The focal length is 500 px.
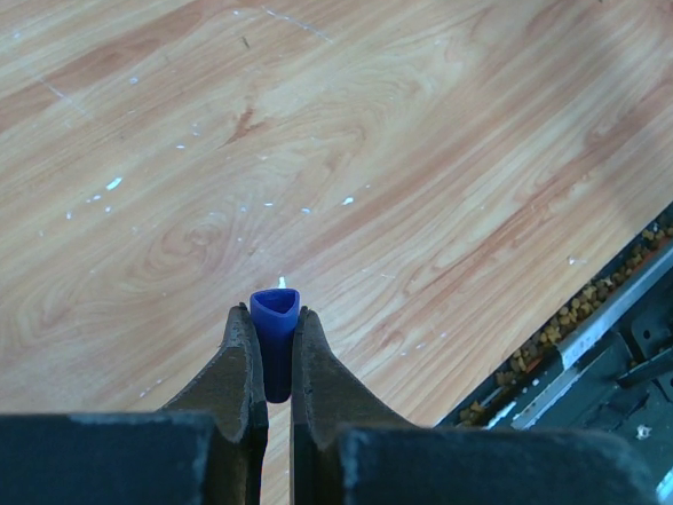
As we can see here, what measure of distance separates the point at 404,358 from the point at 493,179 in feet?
0.421

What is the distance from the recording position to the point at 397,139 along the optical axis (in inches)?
11.81

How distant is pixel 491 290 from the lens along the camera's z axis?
0.317 meters

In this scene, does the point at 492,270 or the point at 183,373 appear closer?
the point at 183,373

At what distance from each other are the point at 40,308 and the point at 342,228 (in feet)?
0.524

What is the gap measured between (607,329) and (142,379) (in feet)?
0.995

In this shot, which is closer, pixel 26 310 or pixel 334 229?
pixel 26 310

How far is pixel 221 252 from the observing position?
253 millimetres

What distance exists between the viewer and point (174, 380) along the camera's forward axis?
0.780ft

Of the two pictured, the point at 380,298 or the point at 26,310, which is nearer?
the point at 26,310

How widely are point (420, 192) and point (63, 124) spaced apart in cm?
19.8

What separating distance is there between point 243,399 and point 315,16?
260mm

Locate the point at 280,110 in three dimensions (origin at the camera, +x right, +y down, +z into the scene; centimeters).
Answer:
(-3.1, -7.8, 27.3)

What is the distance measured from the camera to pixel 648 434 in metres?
0.349

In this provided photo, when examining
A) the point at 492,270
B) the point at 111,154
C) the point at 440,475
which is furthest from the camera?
the point at 492,270

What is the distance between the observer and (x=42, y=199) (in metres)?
0.221

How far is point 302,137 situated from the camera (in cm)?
27.6

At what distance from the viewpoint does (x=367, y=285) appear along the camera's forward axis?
28.4cm

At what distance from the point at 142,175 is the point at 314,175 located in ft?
0.302

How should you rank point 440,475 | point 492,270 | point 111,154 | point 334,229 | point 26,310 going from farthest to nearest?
point 492,270 → point 334,229 → point 111,154 → point 26,310 → point 440,475

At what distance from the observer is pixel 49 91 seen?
0.226 meters

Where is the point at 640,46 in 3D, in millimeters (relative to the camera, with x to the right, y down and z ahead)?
(222, -152, 389)

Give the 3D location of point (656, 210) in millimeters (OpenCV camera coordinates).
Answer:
(229, -30, 380)
